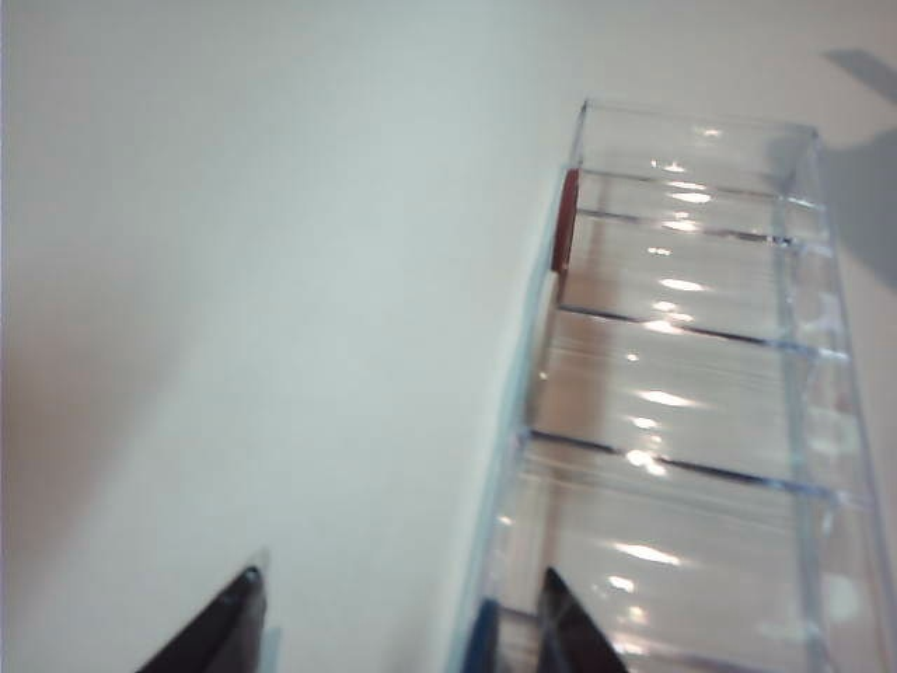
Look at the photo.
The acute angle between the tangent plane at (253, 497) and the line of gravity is 90 degrees.
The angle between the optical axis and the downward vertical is 38 degrees.
